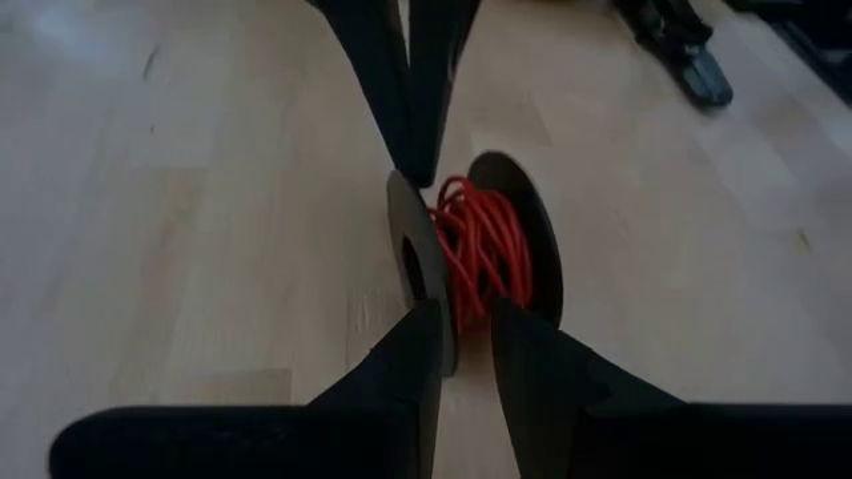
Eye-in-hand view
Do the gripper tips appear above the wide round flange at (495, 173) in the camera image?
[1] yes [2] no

2

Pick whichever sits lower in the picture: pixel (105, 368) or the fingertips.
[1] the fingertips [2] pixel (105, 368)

2

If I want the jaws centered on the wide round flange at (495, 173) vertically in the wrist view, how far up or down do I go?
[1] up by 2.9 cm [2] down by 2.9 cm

1

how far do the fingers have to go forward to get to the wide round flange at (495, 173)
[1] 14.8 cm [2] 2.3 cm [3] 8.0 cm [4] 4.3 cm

4

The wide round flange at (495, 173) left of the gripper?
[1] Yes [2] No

2

